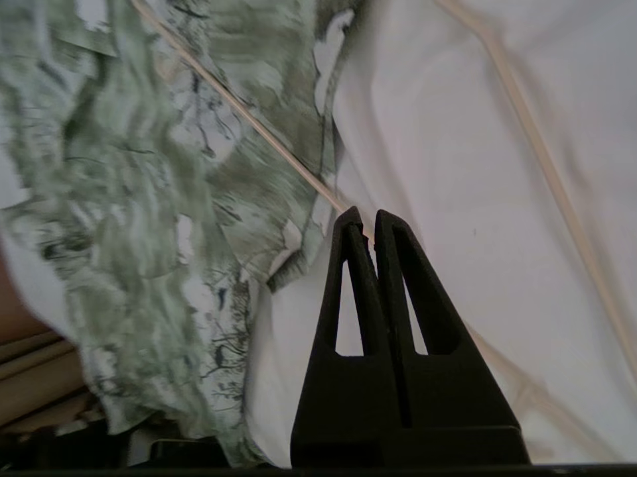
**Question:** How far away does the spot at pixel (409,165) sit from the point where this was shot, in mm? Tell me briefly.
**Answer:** The spot at pixel (409,165) lies at roughly 193mm from the camera.

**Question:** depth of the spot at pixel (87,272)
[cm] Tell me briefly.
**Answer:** The spot at pixel (87,272) appears at a camera distance of 49.1cm.

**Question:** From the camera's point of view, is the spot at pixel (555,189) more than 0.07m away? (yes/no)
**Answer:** Yes.

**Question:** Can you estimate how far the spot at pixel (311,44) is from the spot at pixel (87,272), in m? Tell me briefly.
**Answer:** The spot at pixel (87,272) and the spot at pixel (311,44) sit about 0.408m from each other.

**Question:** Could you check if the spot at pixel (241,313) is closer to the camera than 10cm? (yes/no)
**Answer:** No.

